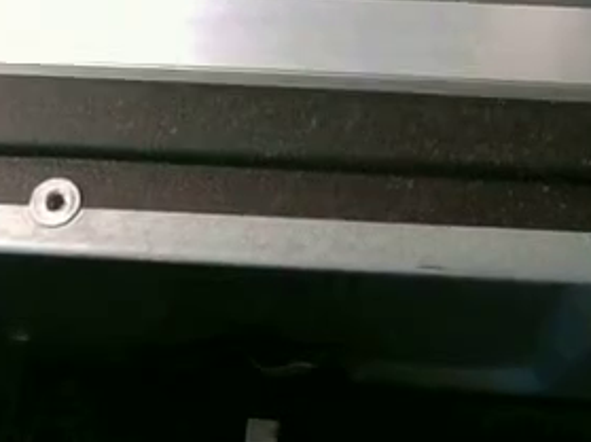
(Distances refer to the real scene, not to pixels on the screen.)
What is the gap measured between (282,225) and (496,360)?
0.131 metres

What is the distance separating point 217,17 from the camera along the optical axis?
11.50 inches

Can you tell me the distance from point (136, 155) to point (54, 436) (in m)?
0.164

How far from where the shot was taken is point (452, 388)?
218 millimetres

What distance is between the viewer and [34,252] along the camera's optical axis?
0.280ft

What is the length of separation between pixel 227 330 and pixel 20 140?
104 millimetres

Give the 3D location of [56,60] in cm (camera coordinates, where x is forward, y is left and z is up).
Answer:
(29.4, 7.9, 5.4)

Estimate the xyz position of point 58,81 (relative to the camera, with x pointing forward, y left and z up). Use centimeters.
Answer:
(8.9, 2.4, 1.4)

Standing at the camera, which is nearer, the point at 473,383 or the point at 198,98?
the point at 198,98

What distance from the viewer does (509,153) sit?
0.079 meters

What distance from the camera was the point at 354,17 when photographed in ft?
0.935

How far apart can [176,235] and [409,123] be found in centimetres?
2.5

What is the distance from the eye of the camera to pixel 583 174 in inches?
3.07

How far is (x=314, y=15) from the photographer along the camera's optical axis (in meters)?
0.288

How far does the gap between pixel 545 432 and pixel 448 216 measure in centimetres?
15.0

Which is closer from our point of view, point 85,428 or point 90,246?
point 90,246

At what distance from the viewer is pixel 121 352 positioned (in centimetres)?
21.1

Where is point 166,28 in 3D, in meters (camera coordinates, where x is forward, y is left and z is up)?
(0.293, 0.043, 0.065)

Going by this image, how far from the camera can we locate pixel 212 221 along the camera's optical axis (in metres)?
0.083

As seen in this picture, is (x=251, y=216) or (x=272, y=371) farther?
(x=272, y=371)

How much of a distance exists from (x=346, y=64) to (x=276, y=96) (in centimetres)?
20.0
